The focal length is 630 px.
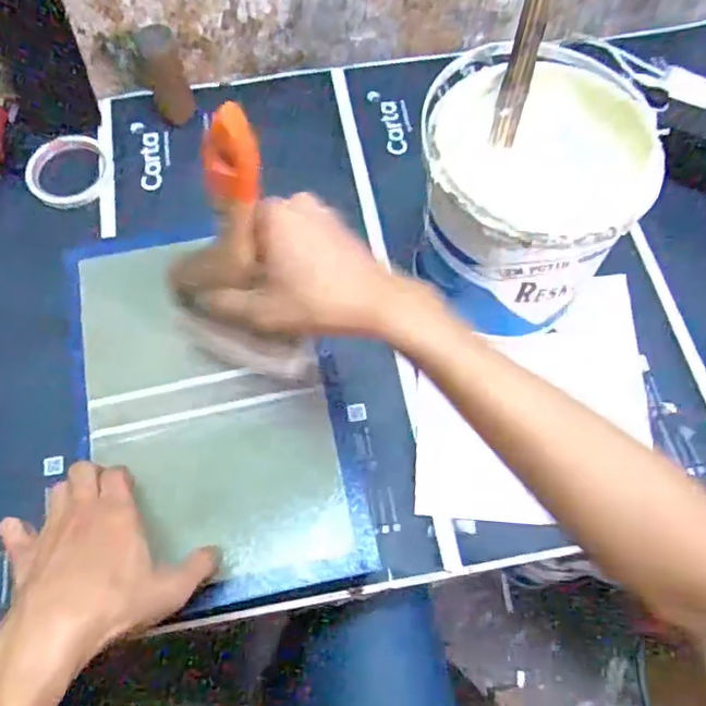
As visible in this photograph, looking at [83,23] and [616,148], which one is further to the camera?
[83,23]

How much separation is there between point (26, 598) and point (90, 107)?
608mm

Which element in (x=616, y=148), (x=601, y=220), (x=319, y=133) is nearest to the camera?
(x=601, y=220)

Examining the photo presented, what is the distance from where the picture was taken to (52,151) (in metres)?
0.73

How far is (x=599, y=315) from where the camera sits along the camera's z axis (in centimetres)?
64.2

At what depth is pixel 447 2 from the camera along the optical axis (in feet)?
2.52

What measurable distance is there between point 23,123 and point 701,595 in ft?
2.65

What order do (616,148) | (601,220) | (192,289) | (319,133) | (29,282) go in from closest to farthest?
(192,289) < (601,220) < (616,148) < (29,282) < (319,133)

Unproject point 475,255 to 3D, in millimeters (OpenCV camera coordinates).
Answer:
(102, -81, 526)

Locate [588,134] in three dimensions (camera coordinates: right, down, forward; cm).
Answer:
(19.9, -18.5, 53.4)

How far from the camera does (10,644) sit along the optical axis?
1.043 ft

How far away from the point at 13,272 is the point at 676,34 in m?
0.84

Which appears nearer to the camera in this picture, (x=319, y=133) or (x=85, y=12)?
(x=85, y=12)

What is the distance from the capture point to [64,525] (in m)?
0.39

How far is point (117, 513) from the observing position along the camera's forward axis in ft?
1.32

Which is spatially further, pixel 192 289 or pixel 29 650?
pixel 192 289

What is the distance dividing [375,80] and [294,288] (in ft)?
1.73

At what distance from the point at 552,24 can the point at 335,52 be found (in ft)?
0.93

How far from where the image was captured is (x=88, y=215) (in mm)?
713

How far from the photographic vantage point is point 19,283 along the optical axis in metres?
0.68

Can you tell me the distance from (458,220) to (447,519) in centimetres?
26.0

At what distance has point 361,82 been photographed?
0.79 metres

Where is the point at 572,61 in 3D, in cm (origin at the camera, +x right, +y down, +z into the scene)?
(19.0, -25.3, 54.8)
